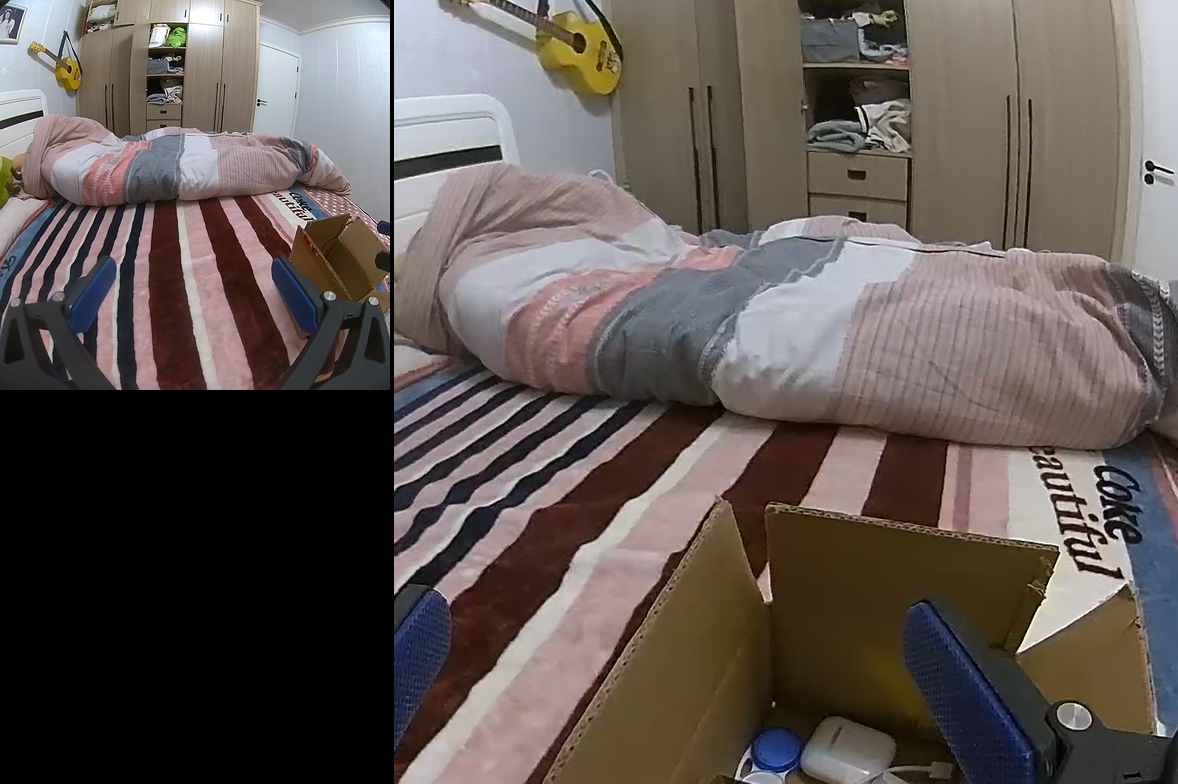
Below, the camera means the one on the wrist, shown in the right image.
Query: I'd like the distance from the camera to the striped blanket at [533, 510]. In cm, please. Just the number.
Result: 48.3
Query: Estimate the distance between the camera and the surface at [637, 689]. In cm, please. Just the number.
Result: 16.3
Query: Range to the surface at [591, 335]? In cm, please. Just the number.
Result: 69.4
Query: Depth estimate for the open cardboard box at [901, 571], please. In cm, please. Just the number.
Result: 22.7
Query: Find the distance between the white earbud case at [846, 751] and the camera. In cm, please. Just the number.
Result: 26.4
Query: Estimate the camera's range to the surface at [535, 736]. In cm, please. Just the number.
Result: 27.4
